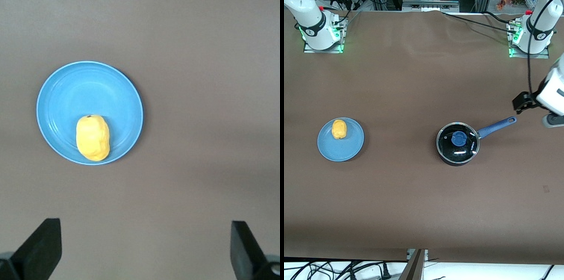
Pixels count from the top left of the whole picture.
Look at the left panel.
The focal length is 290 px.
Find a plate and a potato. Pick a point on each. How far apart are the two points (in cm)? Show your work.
Plate: pixel (76, 94), depth ≈ 54.8 cm
Potato: pixel (93, 139), depth ≈ 52.0 cm
Gap across the image ≈ 9.2 cm
Depth gap = 54.8 - 52.0 = 2.8 cm
Total distance = √(gap across the image² + depth gap²) = √(9.2² + 2.8²) = 9.6 cm
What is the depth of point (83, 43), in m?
0.533
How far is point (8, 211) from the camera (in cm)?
60.5
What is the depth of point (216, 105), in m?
0.559
